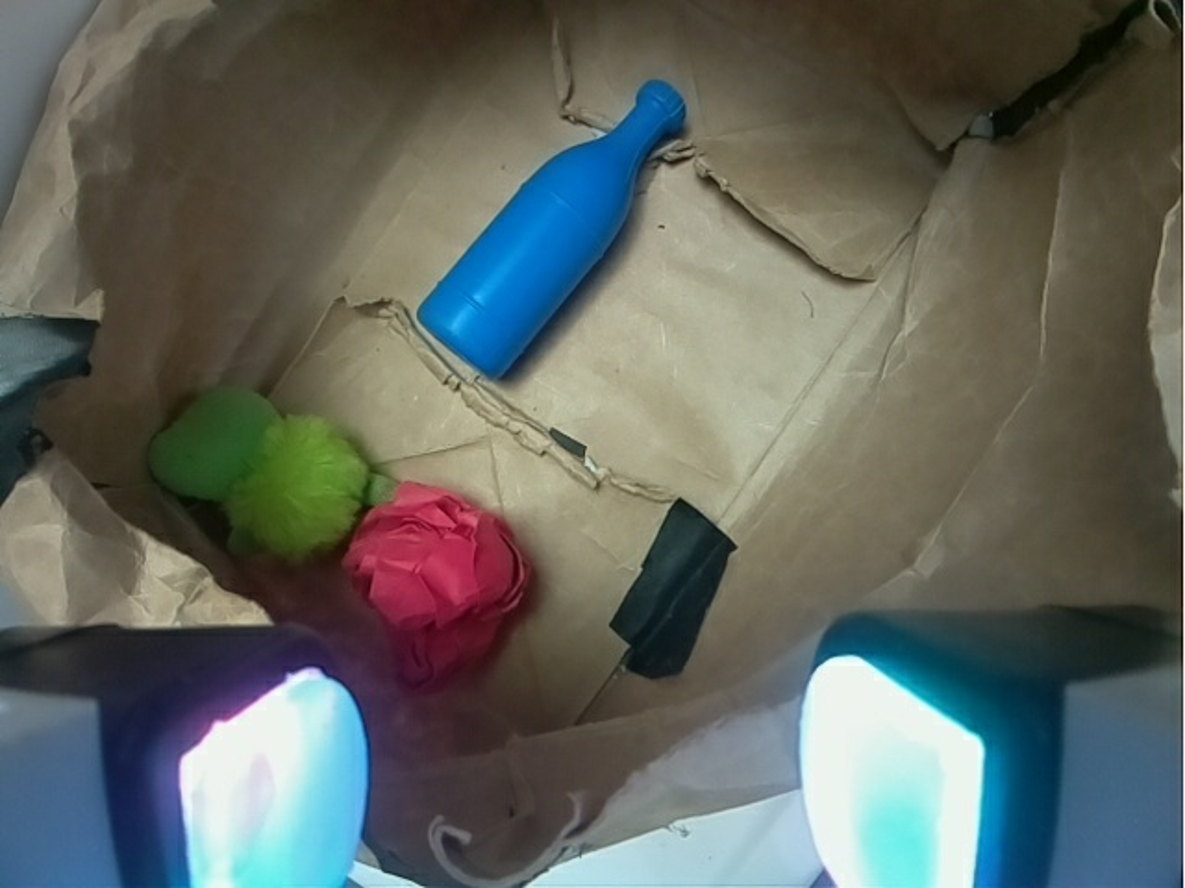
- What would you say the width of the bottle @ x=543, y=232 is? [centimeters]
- about 3.3 centimeters
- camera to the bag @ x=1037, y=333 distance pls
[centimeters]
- about 13.7 centimeters
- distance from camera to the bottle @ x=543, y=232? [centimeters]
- about 18.4 centimeters
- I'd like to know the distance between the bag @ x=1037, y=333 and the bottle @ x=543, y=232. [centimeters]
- about 13.3 centimeters
